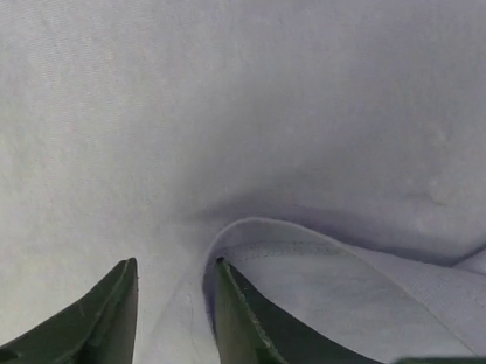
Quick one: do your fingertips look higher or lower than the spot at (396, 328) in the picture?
Higher.
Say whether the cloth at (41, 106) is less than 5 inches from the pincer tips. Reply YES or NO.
YES.
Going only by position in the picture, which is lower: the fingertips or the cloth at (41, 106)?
The fingertips.
